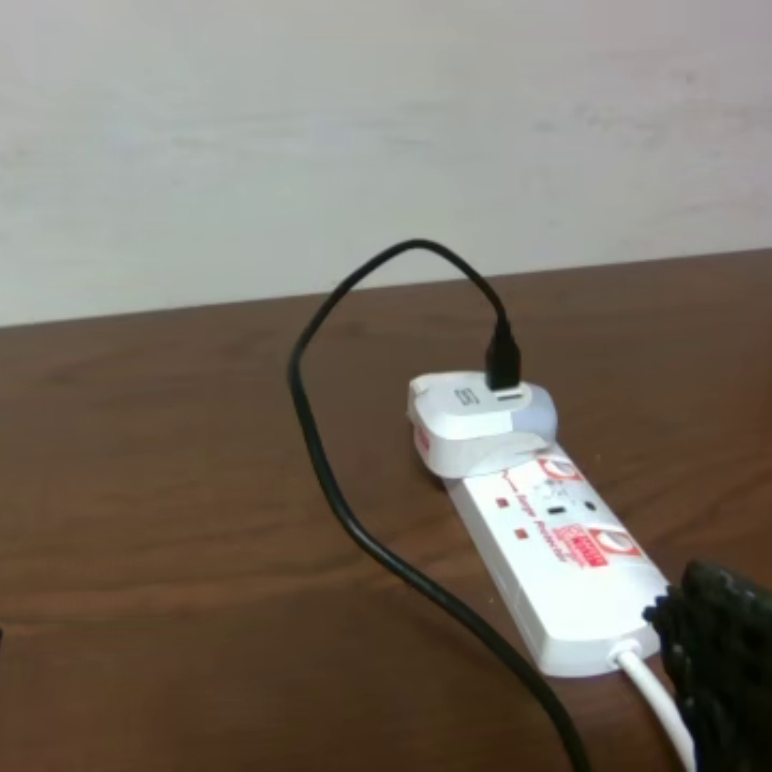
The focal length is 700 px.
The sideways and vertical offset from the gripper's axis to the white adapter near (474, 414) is 85 mm to the right and 90 mm down.
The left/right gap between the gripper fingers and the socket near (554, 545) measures 112 mm to the right.
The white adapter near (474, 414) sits 272 mm from the gripper's fingertips.
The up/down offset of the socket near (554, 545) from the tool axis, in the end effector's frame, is 125 mm down.
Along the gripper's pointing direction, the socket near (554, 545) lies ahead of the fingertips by 182 mm.
